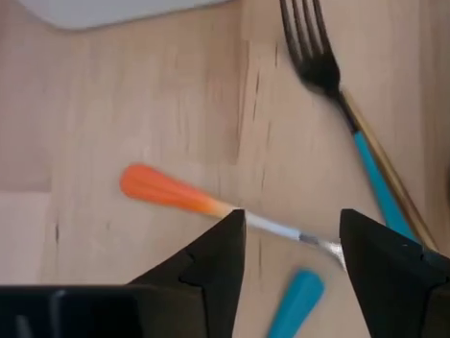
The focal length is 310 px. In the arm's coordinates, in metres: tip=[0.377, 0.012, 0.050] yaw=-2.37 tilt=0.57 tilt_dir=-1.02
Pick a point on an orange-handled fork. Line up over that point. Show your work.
Orange-handled fork: pixel (171, 192)
Where the gripper would land: (273, 223)
Error right in the image: about -0.052 m
Error up in the image: about 0.016 m
Image right, in the arm's axes = (cos(yaw), sin(yaw)) = (cos(-2.37), sin(-2.37)) = (-0.717, -0.697)
Image up, in the arm's axes = (-sin(yaw), cos(yaw)) = (0.697, -0.717)
Move = error right * image right + error up * image up = -0.052 * (-0.717, -0.697) + 0.016 * (0.697, -0.717) = (0.048, 0.025) m
Goal = tip + move = (0.377, 0.012) + (0.048, 0.025) = (0.425, 0.037) m
Distance to move = sqrt(0.048^2 + 0.025^2) = 0.054 m
Already lined up (within 0.02 m)? 0.054 >= 0.02, so no
